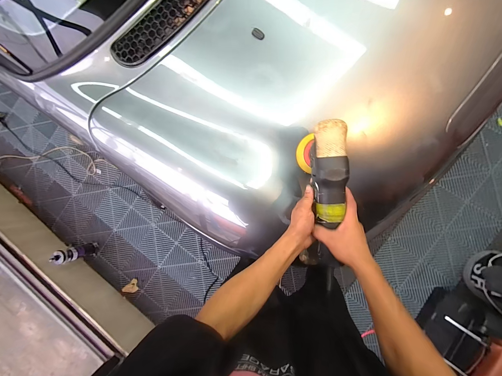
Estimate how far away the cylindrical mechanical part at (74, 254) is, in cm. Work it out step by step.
Edge pixels: (49, 259), (99, 247)
Real span ≈ 31.8 cm
Span in pixels = √((99 − 49)² + (259 − 247)²) = 51 px
Focal length ≈ 220 px
Depth = focal length × real span ÷ span in pixels = 220 × 31.8 ÷ 51 = 137.2 cm
